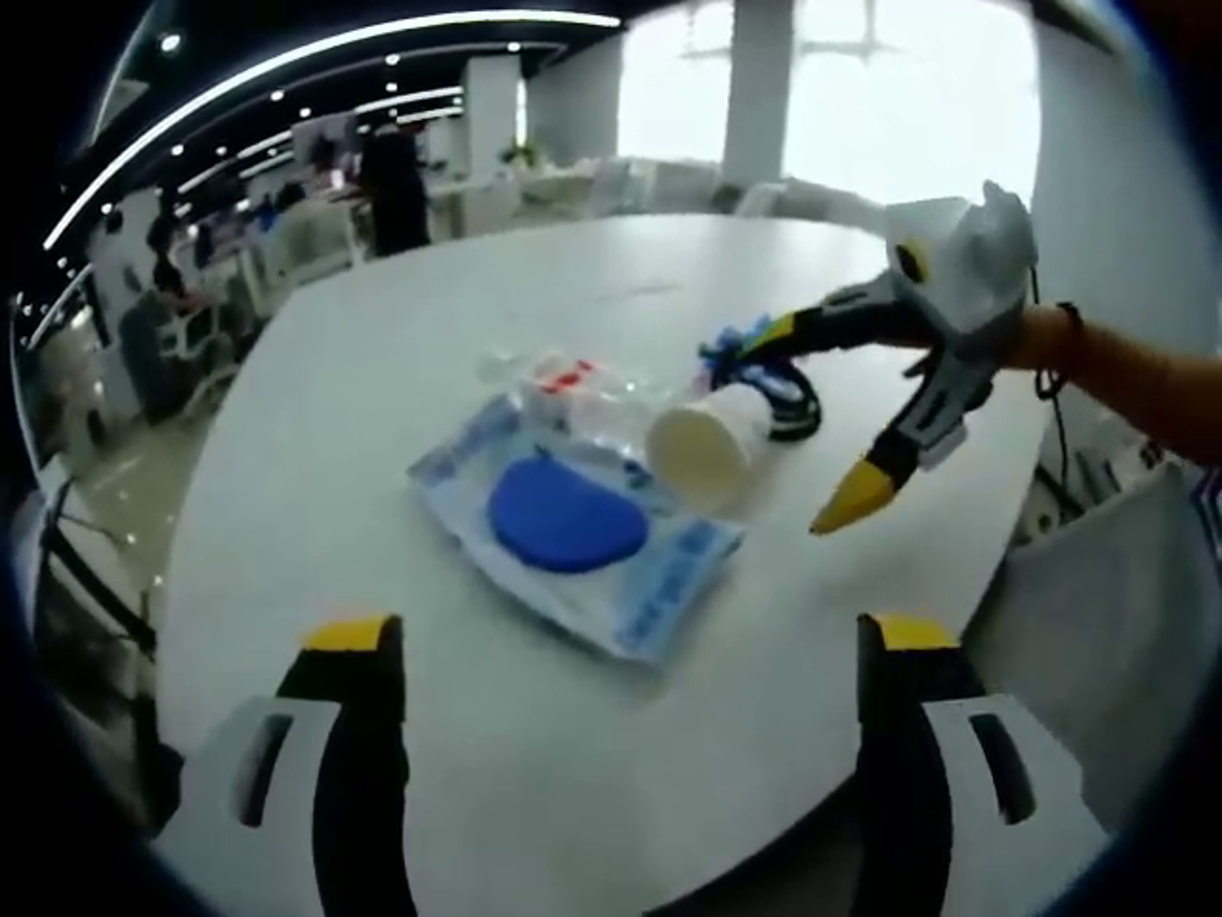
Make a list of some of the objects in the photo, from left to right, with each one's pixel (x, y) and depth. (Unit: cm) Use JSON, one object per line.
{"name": "blue wet wipes pack", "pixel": [634, 606], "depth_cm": 19.3}
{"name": "white paper cup", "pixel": [707, 451], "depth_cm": 24.1}

